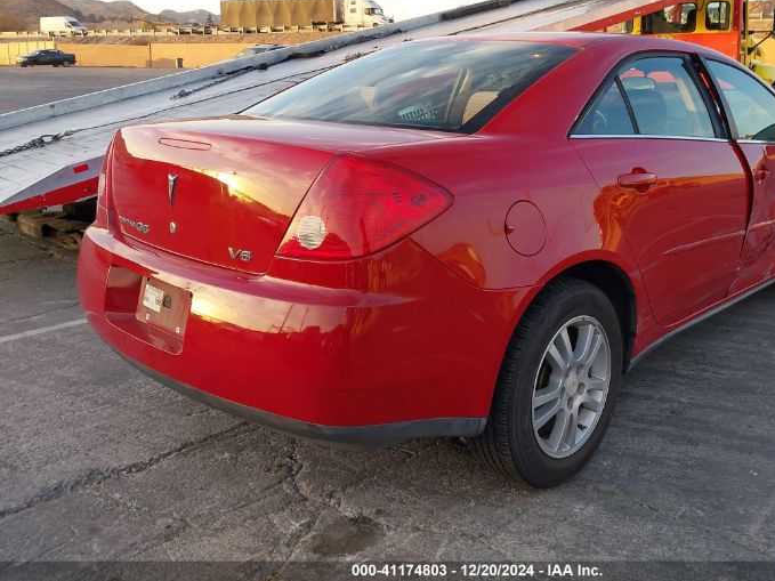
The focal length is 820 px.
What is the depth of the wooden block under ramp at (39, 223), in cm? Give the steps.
Opposite edges: (15, 221), (59, 221)
True size ≈ 33.5 cm
Apparent size = 59 - 15 = 44 px
Distance = focal length · true size / apparent size = 820 · 33.5 / 44 = 624.3 cm
